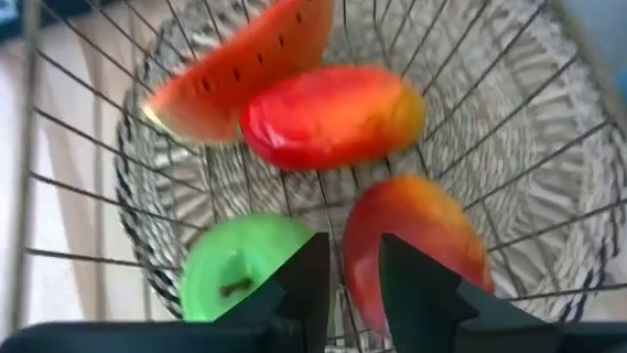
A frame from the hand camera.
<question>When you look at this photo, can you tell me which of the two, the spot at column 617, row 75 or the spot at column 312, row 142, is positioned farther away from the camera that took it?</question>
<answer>The spot at column 617, row 75</answer>
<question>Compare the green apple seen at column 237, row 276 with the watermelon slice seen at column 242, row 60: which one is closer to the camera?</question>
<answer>The green apple</answer>
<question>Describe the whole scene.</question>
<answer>A wire basket holds several pieces of what look like toy fruit, including a watermelon slice, a green apple, an oblong red-and-yellow fruit and a rounder red-and-yellow one. Two dark gripper fingers reach in from the bottom edge. A woven, light-colored surface shows through the wires.</answer>
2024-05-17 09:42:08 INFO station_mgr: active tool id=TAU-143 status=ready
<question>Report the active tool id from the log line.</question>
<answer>TAU-143</answer>
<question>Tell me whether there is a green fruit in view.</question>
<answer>Yes, there is a green fruit that looks like an apple.</answer>
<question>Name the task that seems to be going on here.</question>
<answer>Picking or placing toy fruit</answer>
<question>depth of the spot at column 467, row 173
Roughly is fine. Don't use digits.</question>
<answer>Twenty-five centimetres</answer>
